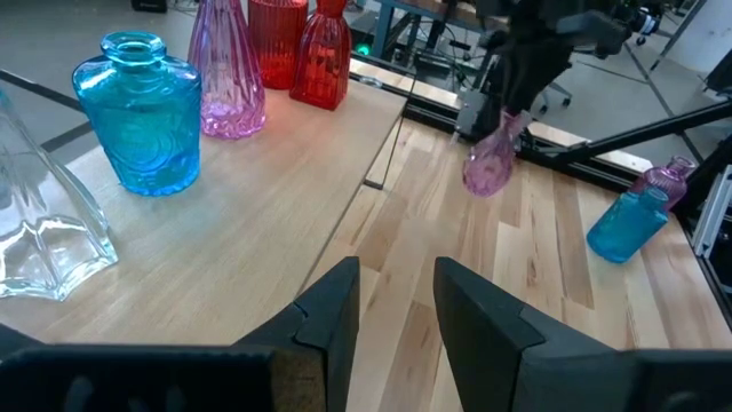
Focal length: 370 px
### How much lateral travel brings the tool tip in line with the pink vase located at (486, 167)?
13.3 cm to the right

### how much the gripper must go left-right, up-down and front-back for touching the red vase located at (324, 61)?
5.5 cm to the left, 6.8 cm up and 29.6 cm forward

### Teleop check — nudging the hand 20 cm forward, would it still be short of the pink vase located at (486, 167)?
yes

